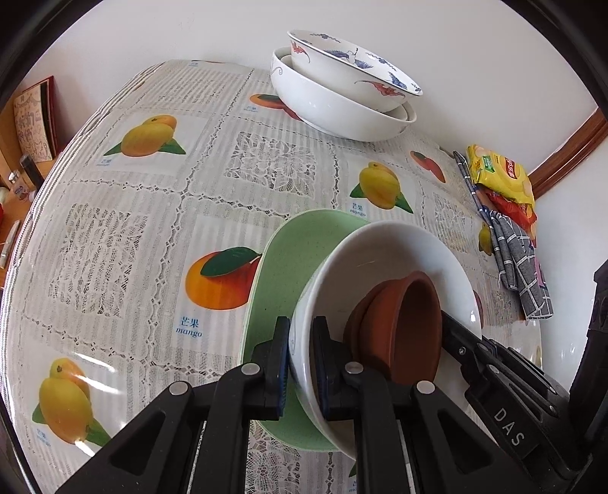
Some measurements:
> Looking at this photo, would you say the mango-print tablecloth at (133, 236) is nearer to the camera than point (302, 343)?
No
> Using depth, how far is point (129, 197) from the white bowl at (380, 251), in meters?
About 0.183 m
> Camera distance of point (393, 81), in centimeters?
About 23.8 cm
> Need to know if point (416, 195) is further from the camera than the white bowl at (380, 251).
Yes
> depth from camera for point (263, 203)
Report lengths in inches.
About 7.0 in
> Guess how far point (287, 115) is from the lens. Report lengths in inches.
About 9.4 in
